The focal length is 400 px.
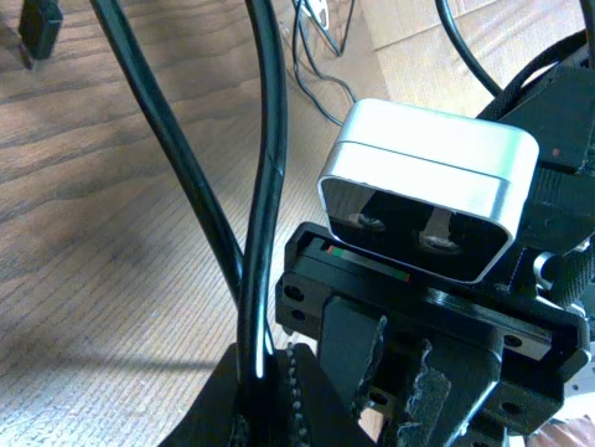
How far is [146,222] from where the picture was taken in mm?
206

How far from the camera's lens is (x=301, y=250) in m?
0.149

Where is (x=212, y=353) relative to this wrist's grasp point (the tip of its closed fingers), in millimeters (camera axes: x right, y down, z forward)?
(-42, 42, 138)

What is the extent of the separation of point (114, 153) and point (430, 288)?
0.521 ft

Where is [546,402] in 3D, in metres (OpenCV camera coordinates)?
(0.078, 0.057, 0.131)

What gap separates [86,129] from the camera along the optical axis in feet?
0.602

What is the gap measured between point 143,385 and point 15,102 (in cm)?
13.6

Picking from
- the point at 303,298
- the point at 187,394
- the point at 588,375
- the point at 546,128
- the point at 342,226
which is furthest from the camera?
the point at 588,375

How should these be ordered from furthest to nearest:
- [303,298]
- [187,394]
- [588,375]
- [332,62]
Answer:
1. [332,62]
2. [588,375]
3. [187,394]
4. [303,298]

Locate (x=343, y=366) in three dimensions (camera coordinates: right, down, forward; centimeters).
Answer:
(1.3, 4.2, 11.9)

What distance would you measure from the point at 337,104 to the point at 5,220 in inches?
18.20

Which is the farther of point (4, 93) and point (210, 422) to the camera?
point (4, 93)

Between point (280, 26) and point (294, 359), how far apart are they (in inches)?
16.12

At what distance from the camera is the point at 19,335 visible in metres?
0.140

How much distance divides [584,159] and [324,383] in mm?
67

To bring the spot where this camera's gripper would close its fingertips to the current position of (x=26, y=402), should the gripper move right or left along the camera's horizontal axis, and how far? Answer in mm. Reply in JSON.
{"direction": "left", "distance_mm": 90}

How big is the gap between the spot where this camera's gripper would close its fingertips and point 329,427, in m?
0.037

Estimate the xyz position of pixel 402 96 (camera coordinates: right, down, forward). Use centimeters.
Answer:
(22.2, -27.2, 87.9)

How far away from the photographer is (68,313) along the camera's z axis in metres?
0.158

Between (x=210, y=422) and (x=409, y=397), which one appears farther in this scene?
(x=409, y=397)

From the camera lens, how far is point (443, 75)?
83.6 cm

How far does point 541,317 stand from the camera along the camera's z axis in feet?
0.430

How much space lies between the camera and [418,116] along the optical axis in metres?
0.088

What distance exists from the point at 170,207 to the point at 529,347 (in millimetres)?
179

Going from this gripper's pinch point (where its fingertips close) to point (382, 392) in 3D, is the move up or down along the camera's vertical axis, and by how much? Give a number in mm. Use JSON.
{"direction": "down", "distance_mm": 27}

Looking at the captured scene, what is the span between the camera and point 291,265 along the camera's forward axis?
0.143 metres

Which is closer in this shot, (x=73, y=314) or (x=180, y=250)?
(x=73, y=314)
